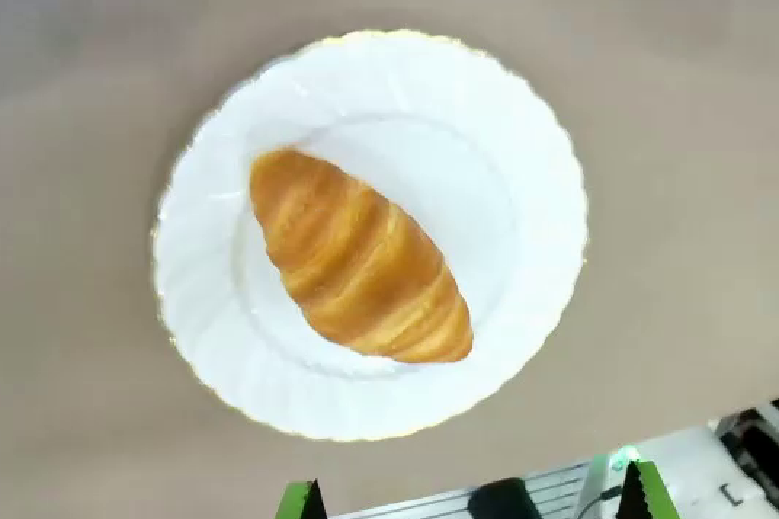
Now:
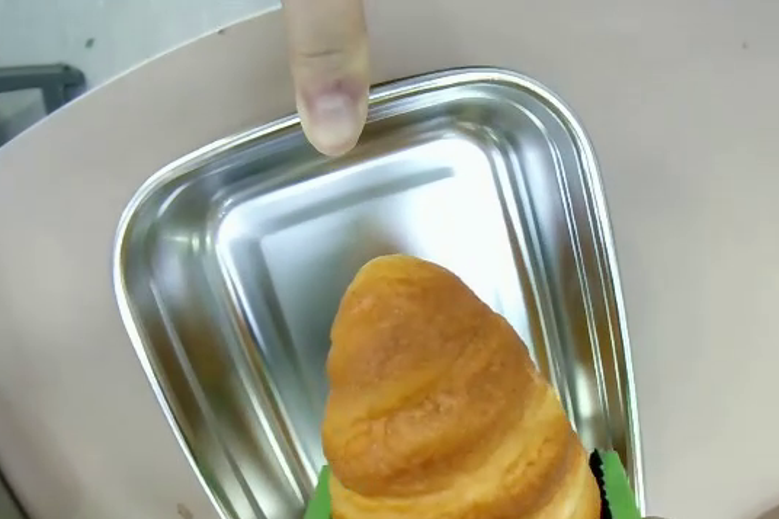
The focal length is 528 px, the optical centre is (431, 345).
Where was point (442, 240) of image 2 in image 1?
out of view
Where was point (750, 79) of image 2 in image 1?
out of view
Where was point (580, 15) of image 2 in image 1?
out of view
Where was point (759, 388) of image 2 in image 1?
out of view
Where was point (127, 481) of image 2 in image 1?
out of view
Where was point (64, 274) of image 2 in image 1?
out of view
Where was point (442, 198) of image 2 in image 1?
out of view
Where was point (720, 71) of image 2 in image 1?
out of view
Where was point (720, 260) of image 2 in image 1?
out of view
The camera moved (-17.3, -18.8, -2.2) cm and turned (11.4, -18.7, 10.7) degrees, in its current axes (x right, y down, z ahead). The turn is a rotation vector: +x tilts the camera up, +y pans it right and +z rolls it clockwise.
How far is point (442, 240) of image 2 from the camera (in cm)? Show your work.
In image 1: out of view, so can't triangulate
Estimated depth ≈ 17.4 cm
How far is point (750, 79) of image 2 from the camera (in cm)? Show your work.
In image 1: out of view, so can't triangulate
Estimated depth ≈ 16.7 cm
